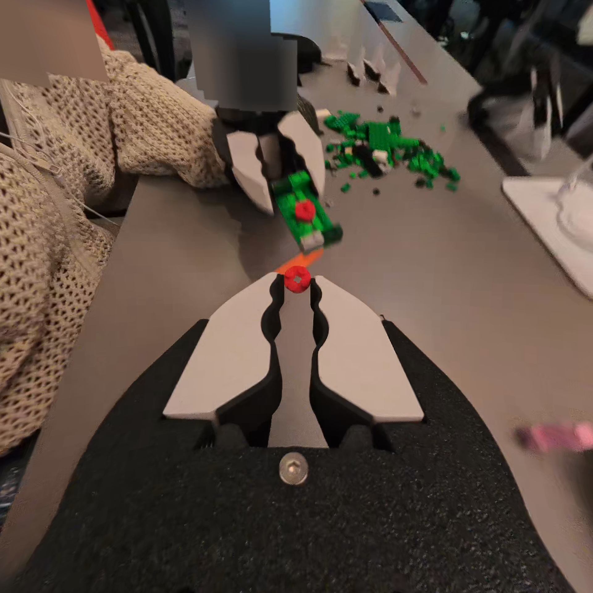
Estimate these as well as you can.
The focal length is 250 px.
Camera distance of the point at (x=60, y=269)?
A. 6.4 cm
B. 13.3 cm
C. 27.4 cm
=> C
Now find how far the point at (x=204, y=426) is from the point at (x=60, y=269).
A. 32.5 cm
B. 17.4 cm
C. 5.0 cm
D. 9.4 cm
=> A
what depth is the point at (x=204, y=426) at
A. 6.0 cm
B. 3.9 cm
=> A
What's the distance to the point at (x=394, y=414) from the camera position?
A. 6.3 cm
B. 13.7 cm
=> A
